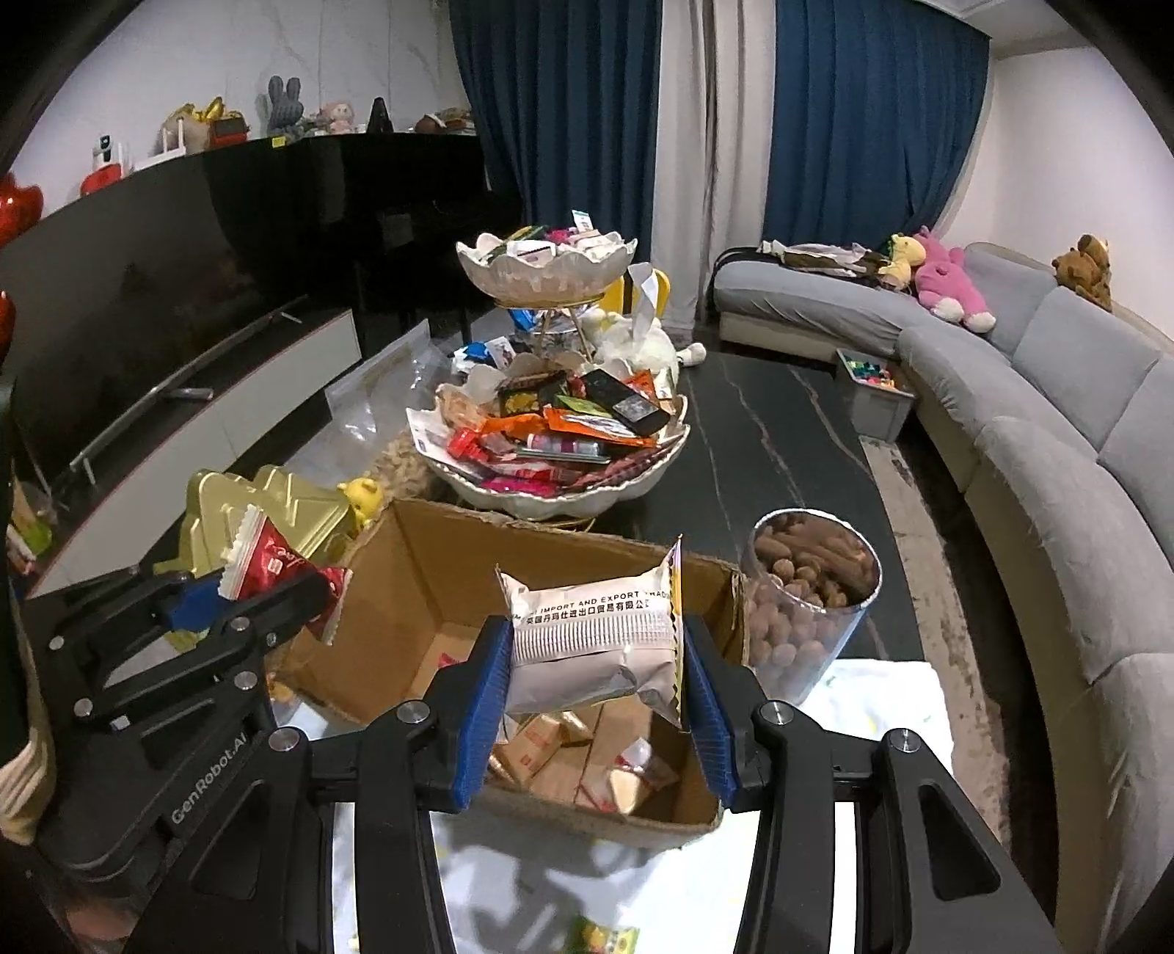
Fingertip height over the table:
22.5 centimeters
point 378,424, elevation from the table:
10.9 centimeters
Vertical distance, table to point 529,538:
14.5 centimeters
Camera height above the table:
33.7 centimeters
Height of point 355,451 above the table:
9.9 centimeters
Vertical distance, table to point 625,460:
10.1 centimeters
